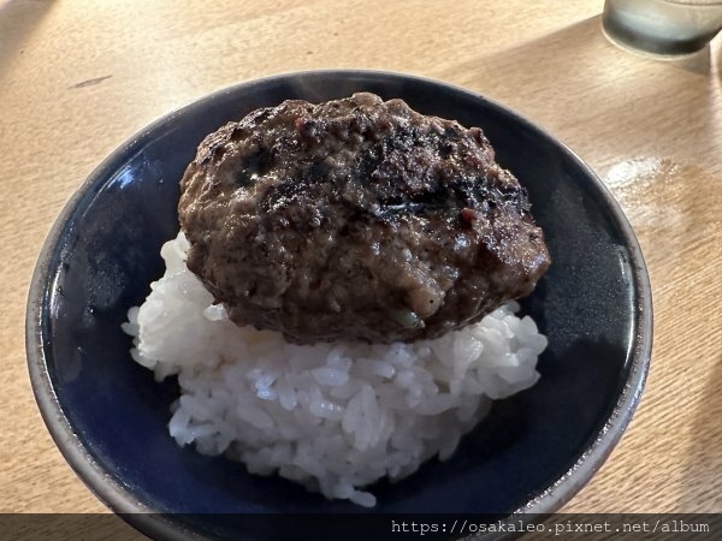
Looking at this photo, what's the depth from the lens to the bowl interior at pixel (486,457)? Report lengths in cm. 26.2
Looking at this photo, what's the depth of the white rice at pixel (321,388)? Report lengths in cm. 27.2
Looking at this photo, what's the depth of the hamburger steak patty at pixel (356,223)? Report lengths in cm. 25.0
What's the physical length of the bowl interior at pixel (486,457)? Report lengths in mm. 156
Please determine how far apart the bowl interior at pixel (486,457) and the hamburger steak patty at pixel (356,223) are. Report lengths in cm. 6.6
